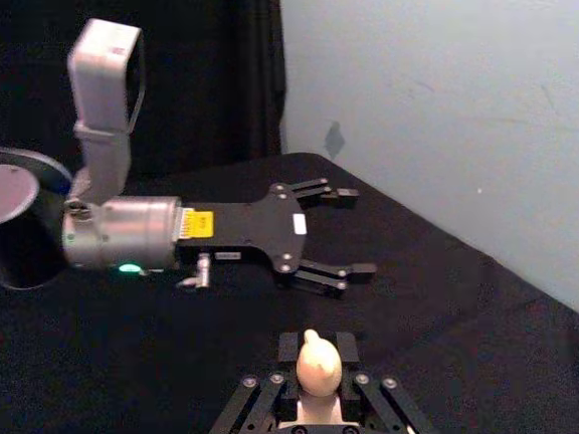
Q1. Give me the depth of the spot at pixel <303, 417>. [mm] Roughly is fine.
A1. 143

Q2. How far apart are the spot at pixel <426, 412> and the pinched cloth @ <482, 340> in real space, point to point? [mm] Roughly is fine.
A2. can't see any pinched cloth

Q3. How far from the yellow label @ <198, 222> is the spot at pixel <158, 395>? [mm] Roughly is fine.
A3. 148

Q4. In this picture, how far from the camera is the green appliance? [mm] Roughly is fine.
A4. green appliance not visible

